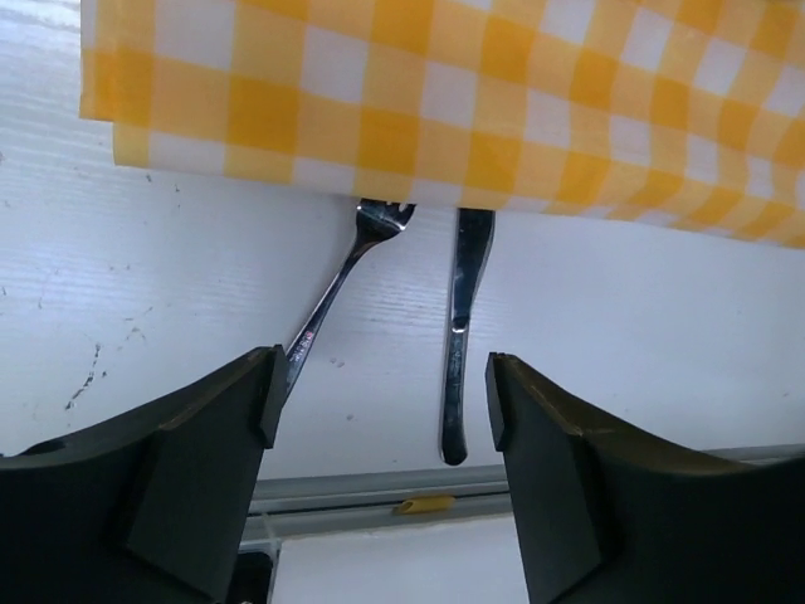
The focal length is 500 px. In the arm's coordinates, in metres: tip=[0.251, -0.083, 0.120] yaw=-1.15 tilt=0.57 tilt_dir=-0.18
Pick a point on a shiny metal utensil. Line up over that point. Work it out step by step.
Shiny metal utensil: at (381, 220)
Going straight down, the gripper lands at: (316, 252)
Error right in the image ≈ 0.031 m
Error up in the image ≈ 0.016 m
Image right, in the arm's axes = (cos(yaw), sin(yaw)) = (cos(-1.15), sin(-1.15)) = (0.408, -0.913)
Image up, in the arm's axes = (-sin(yaw), cos(yaw)) = (0.913, 0.408)
Move = error right × image right + error up × image up = 0.031 × (0.408, -0.913) + 0.016 × (0.913, 0.408) = (0.027, -0.022) m
Target = tip + move = (0.251, -0.083) + (0.027, -0.022) = (0.278, -0.105) m
Length of the move = √(0.027² + (-0.022)²) = 0.035 m
Lined up to begin with (within 0.02 m)? 0.035 ≥ 0.02, so no
